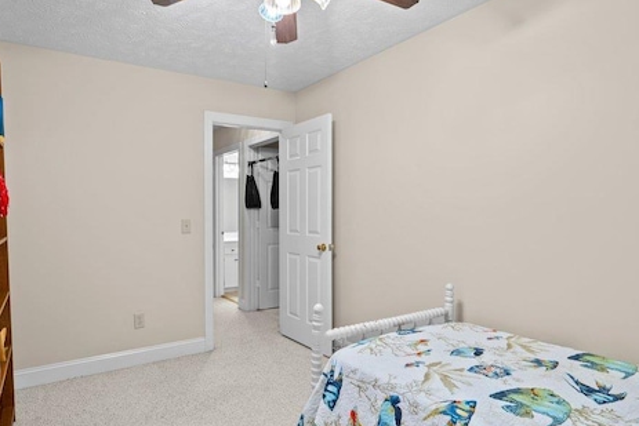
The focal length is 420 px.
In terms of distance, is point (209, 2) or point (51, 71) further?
point (51, 71)

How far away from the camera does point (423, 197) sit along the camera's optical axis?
2.78 meters

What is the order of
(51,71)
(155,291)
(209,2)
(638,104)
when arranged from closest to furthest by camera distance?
(638,104) → (209,2) → (51,71) → (155,291)

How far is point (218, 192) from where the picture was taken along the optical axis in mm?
5408

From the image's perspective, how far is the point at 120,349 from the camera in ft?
10.0

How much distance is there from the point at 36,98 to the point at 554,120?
313 cm

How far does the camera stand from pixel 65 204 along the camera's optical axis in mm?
2801

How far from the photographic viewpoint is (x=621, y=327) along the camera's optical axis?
194 cm

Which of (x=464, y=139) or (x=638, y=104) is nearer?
(x=638, y=104)

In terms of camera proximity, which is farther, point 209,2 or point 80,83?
point 80,83

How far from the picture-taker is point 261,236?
194 inches

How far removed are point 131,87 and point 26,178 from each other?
0.99 m

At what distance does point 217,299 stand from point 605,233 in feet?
14.6

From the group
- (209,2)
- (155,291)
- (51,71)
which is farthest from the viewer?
(155,291)

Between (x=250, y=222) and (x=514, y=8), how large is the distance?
3387 mm

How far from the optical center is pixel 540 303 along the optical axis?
2206mm

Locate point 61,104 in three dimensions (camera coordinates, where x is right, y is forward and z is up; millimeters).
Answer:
(-1811, 2762, 764)

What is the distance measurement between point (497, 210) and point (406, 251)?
0.70m

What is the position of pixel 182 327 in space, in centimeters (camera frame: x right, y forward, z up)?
(-112, 333, -93)

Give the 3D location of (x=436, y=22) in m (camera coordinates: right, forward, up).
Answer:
(0.71, 2.60, 1.17)

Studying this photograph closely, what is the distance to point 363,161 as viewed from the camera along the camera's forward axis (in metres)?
3.22

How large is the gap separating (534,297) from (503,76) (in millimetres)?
1178

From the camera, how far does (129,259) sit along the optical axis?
3.07m
